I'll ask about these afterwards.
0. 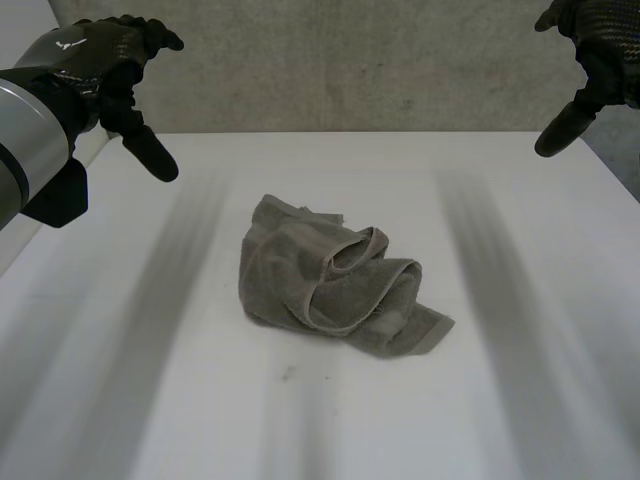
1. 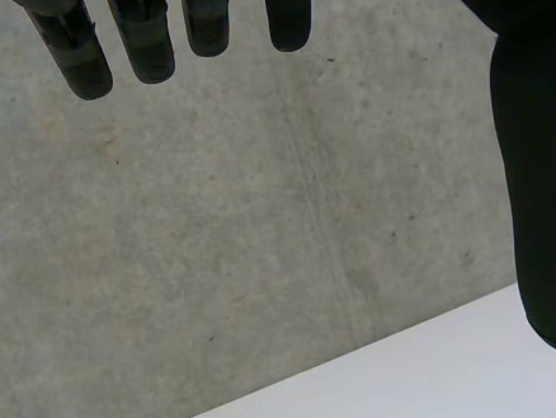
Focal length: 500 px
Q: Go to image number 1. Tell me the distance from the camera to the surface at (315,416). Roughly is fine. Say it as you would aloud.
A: Six hundred thirty-nine millimetres
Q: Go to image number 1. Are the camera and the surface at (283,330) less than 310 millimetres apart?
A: No
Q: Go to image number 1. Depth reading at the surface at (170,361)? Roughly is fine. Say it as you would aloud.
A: Seven hundred eight millimetres
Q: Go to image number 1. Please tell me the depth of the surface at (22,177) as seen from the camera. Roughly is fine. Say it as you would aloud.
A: Six hundred fifty-two millimetres
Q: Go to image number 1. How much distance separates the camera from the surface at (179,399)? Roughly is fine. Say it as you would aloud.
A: Seven hundred fifteen millimetres
